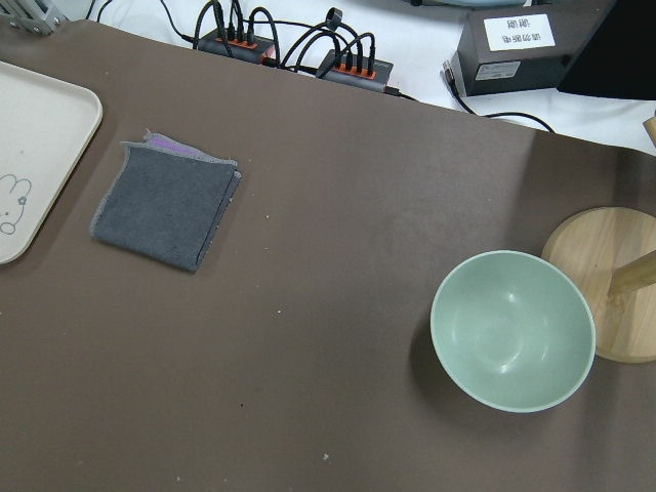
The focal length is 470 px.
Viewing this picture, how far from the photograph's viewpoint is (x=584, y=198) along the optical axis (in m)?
0.485

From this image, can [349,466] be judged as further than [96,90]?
No

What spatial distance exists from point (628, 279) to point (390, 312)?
8.40 inches

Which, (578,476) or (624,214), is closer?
(578,476)

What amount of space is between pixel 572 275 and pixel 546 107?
28.7cm

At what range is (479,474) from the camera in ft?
1.349

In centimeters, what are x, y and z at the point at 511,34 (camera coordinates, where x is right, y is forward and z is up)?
(22.8, 59.2, 26.3)

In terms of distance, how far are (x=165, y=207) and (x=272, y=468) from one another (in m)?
0.278

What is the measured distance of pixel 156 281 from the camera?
18.98 inches

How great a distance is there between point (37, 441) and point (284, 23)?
1.958 feet

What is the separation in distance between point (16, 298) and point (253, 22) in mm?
446

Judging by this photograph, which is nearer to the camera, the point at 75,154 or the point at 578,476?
the point at 578,476

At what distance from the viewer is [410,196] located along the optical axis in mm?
496

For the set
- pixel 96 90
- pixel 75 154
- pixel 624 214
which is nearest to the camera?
pixel 624 214

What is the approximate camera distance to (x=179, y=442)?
433mm

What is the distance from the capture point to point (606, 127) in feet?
2.032

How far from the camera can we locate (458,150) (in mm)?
510

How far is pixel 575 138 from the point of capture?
0.506 meters

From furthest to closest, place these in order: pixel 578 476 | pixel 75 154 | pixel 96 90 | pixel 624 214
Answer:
1. pixel 96 90
2. pixel 75 154
3. pixel 624 214
4. pixel 578 476

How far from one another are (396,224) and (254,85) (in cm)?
23.4

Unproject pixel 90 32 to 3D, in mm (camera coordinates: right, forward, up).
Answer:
(-296, 587, 264)

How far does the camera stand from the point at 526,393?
15.69 inches

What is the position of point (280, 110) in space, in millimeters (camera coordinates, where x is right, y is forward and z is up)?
(-56, 538, 152)
